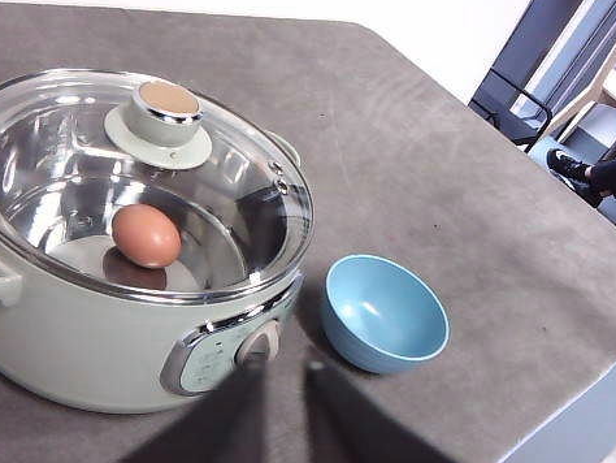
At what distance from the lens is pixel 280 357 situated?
1.647 ft

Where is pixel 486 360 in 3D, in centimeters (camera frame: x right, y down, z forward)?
(18.0, 13.1, 60.2)

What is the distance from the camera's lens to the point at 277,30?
3.446 feet

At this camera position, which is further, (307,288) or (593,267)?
(593,267)

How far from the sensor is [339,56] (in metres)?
1.069

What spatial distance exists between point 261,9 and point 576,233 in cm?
65.0

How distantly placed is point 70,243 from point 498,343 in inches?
17.20

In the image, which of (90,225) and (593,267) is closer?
(90,225)

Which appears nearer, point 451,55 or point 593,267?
point 593,267

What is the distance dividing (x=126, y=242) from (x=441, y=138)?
655 mm

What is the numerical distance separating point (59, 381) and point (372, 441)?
32.6 centimetres

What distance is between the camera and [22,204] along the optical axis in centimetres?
42.5

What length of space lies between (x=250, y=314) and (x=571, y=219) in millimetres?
714

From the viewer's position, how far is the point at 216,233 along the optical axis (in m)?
0.508

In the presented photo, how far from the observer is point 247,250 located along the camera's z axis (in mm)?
496

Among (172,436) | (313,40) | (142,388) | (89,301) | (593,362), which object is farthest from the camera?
(313,40)

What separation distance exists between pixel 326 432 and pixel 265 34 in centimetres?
99.8

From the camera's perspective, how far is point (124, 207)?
1.472 ft

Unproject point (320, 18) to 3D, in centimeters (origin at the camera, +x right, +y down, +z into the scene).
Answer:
(2.4, -42.0, 118.1)

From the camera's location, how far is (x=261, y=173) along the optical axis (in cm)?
48.4

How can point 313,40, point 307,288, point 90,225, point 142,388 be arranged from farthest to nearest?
1. point 313,40
2. point 307,288
3. point 90,225
4. point 142,388

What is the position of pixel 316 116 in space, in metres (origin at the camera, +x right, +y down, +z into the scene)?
(0.012, -0.167, 0.863)

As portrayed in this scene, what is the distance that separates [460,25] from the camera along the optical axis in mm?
1521
